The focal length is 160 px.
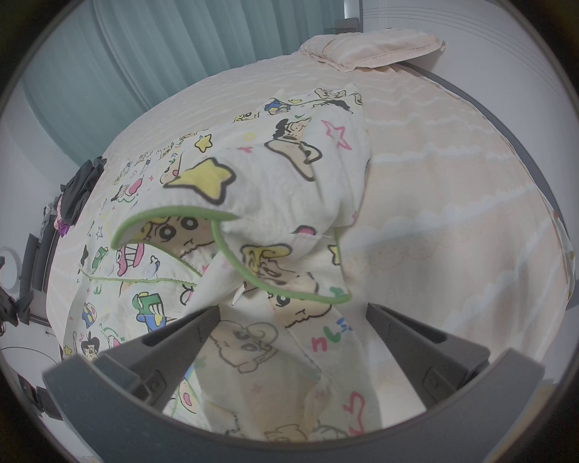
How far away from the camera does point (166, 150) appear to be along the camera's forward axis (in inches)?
7.89

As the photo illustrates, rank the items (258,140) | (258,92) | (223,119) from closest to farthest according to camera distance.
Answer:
(258,140) → (223,119) → (258,92)

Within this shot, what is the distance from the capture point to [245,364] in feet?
0.232

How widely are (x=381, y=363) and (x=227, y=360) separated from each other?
0.092 m

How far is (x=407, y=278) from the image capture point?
3.35 inches

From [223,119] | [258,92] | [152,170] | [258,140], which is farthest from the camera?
[258,92]

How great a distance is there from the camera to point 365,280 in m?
0.090

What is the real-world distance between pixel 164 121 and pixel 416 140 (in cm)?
65.5

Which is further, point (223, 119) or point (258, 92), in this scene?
point (258, 92)

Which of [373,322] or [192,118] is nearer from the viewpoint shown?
[373,322]

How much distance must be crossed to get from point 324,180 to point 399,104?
26.9 cm

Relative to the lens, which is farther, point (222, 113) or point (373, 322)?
point (222, 113)

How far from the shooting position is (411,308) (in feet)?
0.252

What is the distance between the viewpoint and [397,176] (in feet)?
0.396

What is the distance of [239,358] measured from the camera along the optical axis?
0.073 meters

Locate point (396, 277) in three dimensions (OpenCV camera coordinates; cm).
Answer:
(7.0, 2.9, 8.7)

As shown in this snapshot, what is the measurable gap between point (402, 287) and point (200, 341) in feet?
0.403

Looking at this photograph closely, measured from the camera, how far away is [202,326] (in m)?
0.068

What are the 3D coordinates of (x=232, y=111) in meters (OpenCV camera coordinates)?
(-0.108, -0.229, 0.239)

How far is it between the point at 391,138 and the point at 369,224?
0.129 meters

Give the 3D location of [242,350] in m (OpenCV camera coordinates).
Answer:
(-0.027, 0.069, 0.076)

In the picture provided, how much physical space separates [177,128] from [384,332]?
0.478 metres

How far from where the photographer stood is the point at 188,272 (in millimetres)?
104
